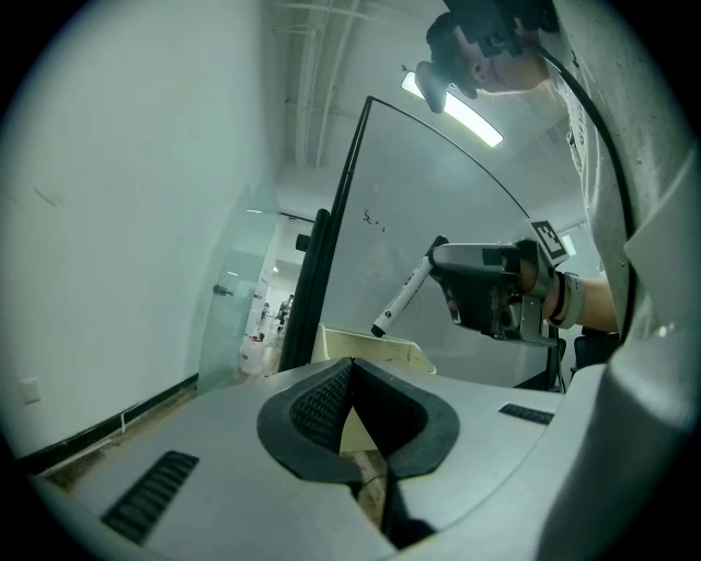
In this picture, how far from the camera is pixel [254, 241]?
Answer: 2062 mm
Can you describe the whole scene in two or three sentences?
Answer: A fisheye view shows a bright indoor space with white walls, a large whiteboard with a dark frame and a glass door standing open on the left. On the right, a person wearing head-mounted gear has a grey gripper device at their wrist, with a marker in its grip. A pale cream bin sits in front of the whiteboard, beyond the dark jaws in the foreground.
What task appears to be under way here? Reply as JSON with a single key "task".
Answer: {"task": "moving a marker with a gripper, apparently to or from a pale bin by a whiteboard"}
How do pixel [463, 357] and the white tray @ [385, 347] compare, which is closer to the camera?
Answer: the white tray @ [385, 347]
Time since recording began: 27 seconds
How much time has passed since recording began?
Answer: 27 seconds
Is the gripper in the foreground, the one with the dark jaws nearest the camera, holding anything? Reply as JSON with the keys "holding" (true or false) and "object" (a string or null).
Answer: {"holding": false, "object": null}
